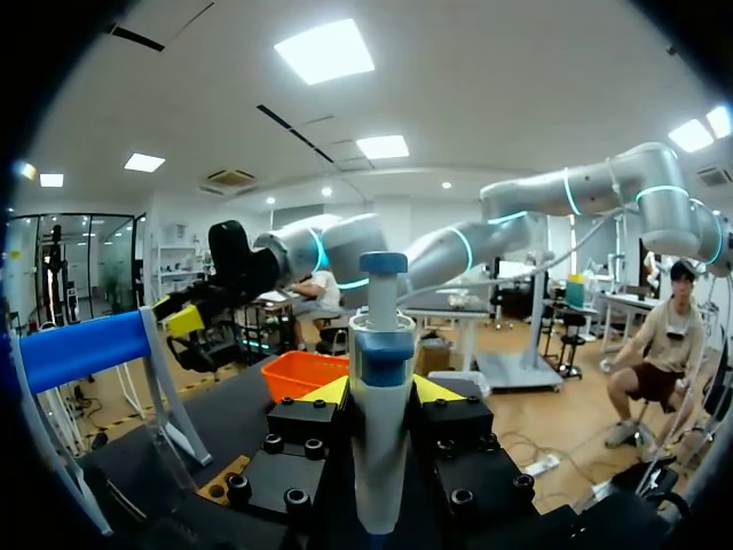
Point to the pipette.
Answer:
(381, 338)

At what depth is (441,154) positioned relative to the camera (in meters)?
2.998

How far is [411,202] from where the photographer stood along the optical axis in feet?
16.848

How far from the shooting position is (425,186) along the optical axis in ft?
13.880

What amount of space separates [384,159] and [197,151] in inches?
106.99

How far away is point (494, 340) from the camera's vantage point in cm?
314.3

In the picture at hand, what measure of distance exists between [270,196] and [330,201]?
1.402 metres

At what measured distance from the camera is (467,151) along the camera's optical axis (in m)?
2.813

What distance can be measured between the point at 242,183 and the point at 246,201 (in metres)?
1.080

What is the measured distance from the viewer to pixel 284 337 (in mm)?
2695

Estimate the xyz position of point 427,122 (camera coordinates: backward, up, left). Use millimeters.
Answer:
(-2179, 1798, -542)

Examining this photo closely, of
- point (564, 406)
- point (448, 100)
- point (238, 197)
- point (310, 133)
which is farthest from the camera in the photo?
point (238, 197)

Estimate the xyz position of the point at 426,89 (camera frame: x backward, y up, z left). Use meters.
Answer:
(-1.601, 1.741, -0.429)

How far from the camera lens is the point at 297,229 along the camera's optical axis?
0.386 m

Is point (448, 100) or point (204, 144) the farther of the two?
point (204, 144)

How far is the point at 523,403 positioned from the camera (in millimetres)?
1539

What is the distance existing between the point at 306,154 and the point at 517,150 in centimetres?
288.9

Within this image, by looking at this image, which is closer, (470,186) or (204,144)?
(204,144)
